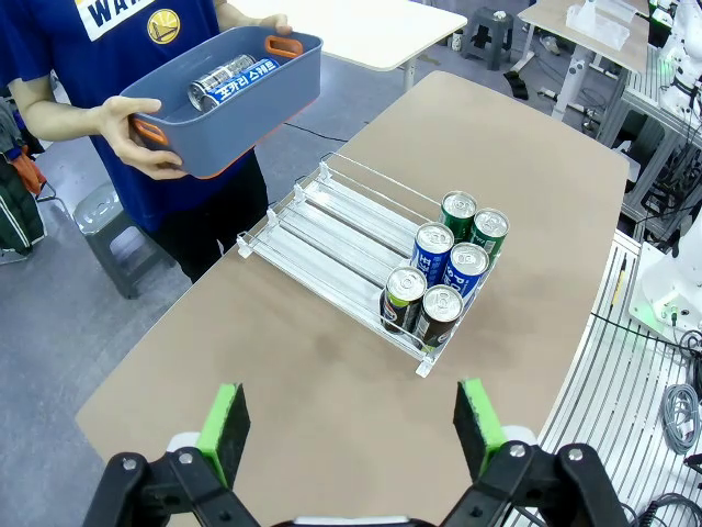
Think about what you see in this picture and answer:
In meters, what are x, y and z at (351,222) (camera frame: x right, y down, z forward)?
(-0.001, -0.079, 0.700)

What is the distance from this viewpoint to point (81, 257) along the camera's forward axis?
176.7 centimetres

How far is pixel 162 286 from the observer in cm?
167.6

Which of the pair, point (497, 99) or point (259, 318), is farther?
point (497, 99)

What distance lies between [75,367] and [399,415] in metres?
1.64

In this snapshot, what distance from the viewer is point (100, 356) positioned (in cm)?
148.2

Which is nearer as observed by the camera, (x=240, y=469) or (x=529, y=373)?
(x=240, y=469)

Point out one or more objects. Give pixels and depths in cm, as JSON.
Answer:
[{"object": "blue-grey bin", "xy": [241, 114], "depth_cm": 47.0}]

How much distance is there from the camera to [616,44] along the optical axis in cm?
116.1

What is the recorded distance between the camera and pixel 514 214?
2.336 feet

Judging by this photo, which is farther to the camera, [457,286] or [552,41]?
[552,41]

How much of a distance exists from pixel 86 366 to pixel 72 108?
1.43 meters

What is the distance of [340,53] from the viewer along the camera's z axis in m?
1.07

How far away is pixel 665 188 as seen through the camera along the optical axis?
1568 millimetres

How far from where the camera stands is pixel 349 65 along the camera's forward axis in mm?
2693

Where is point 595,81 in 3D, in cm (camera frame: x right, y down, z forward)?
(200.9, -152.7, 257.5)

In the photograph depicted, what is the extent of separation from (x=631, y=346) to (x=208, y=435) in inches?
34.76

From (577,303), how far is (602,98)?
9.087ft
